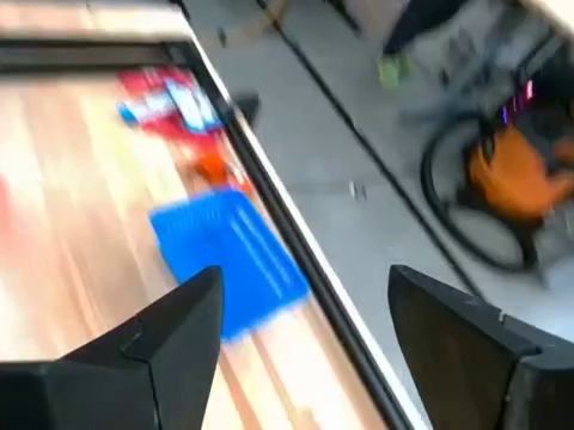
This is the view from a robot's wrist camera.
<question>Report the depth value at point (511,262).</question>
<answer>2.04 m</answer>
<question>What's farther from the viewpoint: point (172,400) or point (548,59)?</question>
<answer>point (548,59)</answer>
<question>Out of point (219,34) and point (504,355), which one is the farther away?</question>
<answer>point (219,34)</answer>
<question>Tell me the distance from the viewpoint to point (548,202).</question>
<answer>2.12 m</answer>
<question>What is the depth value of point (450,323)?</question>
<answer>0.08 m</answer>
